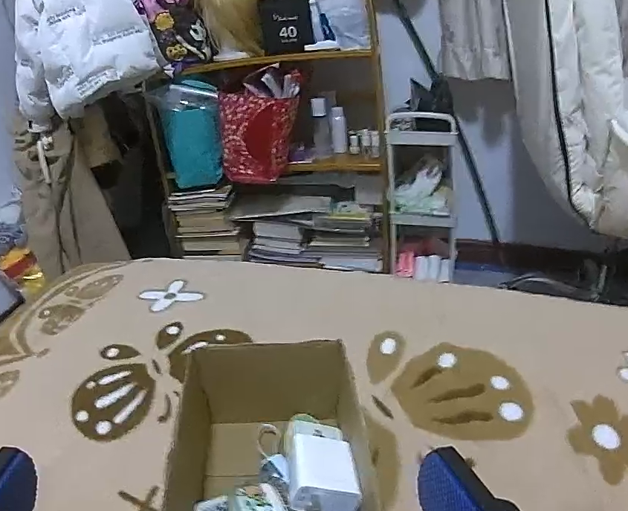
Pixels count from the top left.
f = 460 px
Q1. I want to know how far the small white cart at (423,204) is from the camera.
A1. That's 1.248 m.

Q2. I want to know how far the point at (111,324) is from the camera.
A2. That's 0.620 m.

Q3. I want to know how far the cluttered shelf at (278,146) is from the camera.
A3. That's 1.210 m.

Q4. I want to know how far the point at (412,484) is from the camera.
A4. That's 0.382 m.

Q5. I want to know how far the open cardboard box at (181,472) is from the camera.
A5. That's 0.316 m.

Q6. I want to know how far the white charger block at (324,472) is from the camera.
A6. That's 0.312 m.

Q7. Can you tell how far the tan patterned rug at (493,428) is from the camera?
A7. Close to 0.432 m.

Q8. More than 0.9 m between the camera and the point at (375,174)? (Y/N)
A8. Y

